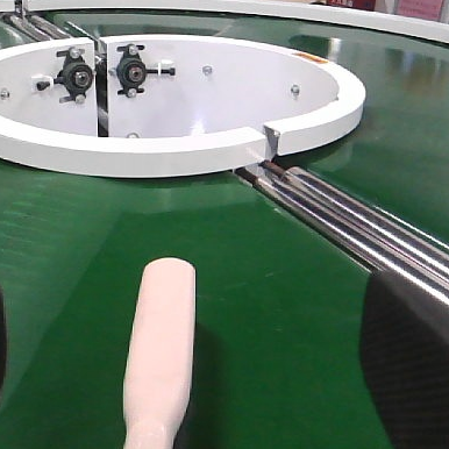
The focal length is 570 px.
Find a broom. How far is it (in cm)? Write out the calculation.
Position in the image: (159, 357)
Opposite edges: (127, 363), (192, 367)
Span in the image = sqrt((192 - 127)^2 + (367 - 363)^2) = 65 px
Physical span ≈ 3.7 cm
Distance from the camera = focal length * physical span / span in the image = 570 * 3.7 / 65 = 32.4 cm
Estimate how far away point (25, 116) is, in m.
1.016
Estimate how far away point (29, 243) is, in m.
0.535
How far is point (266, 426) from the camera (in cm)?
35.8
